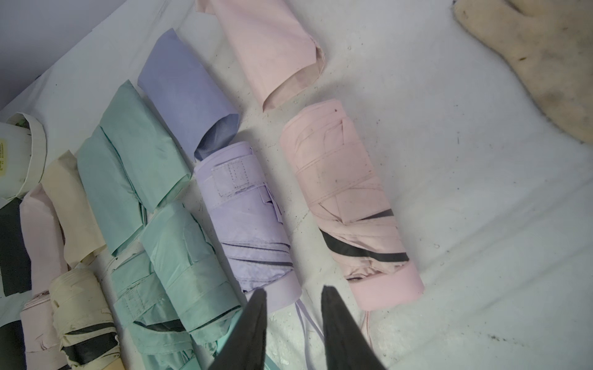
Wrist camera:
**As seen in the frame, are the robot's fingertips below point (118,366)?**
No.

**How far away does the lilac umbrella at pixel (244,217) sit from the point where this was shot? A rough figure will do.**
199 mm.

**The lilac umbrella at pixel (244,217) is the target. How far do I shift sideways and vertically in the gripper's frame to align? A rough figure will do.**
Left by 48 mm, then down by 29 mm.

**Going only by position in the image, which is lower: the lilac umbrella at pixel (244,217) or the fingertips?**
The fingertips.

